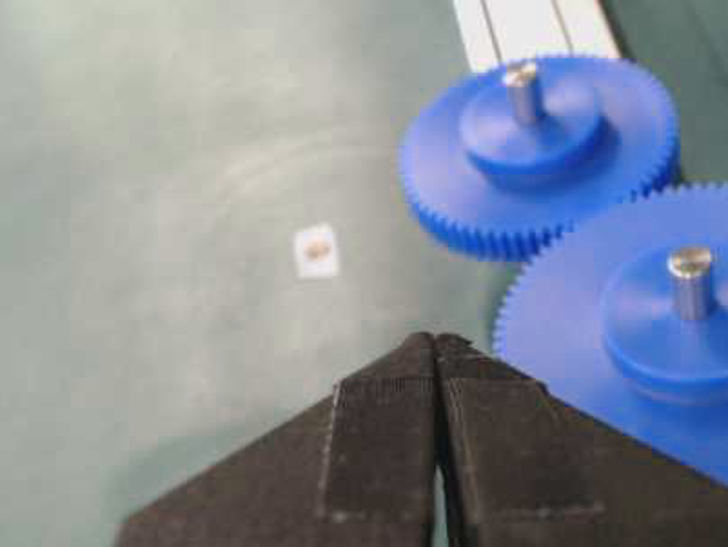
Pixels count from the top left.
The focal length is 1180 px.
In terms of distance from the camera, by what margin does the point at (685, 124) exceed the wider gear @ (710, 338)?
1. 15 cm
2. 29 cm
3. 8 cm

1.

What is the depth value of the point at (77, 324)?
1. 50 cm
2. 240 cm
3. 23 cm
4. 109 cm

1.

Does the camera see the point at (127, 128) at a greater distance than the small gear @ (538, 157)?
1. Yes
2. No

1.

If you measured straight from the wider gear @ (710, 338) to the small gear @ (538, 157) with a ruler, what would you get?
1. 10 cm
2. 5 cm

1.

